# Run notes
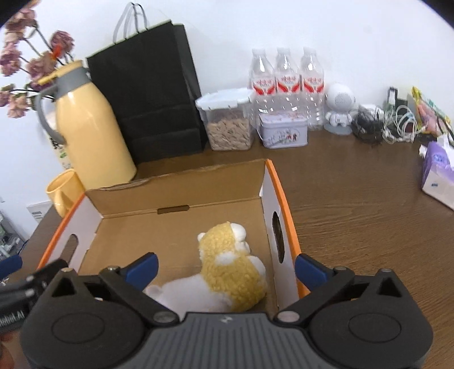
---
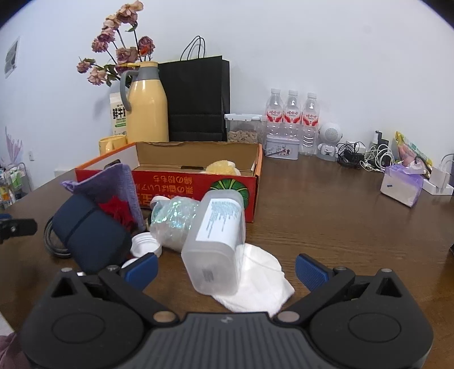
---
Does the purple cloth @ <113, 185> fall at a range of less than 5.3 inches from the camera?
no
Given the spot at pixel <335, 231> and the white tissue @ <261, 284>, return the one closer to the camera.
the white tissue @ <261, 284>
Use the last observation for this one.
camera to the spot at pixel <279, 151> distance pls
~25.2 inches
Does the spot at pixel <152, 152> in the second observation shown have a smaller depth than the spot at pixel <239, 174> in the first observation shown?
no
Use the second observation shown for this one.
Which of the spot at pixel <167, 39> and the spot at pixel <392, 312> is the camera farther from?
the spot at pixel <167, 39>
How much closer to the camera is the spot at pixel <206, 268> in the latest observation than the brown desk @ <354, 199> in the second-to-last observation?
5.9 inches
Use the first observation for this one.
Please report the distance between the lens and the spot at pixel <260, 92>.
~18.2 inches
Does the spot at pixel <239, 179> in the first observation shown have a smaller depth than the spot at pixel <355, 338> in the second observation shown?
no
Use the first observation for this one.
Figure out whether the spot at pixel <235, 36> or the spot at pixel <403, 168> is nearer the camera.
the spot at pixel <403, 168>
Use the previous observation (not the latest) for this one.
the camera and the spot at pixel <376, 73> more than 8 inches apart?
yes
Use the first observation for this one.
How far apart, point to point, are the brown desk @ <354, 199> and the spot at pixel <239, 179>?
~7.8 inches
